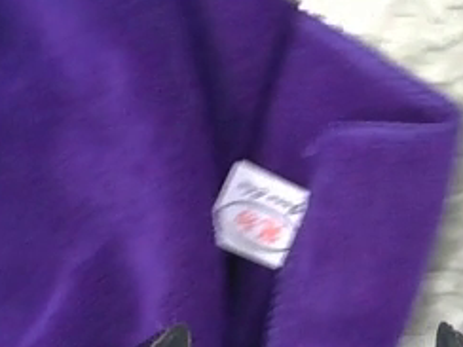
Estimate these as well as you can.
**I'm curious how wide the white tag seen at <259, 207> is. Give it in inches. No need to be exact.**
Approximately 1 in.

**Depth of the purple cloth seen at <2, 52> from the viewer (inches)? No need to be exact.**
Around 8 in.

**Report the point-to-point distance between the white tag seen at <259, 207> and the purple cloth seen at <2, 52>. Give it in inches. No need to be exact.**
My estimate is 3 in.

